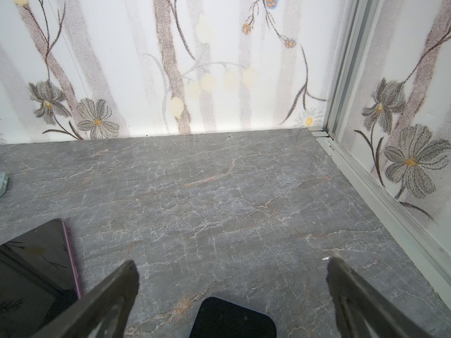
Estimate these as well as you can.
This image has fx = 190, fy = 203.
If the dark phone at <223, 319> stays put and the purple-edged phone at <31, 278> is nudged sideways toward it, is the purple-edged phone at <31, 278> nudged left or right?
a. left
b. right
b

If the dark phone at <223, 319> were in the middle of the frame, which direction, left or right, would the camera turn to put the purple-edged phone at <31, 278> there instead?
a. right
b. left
b

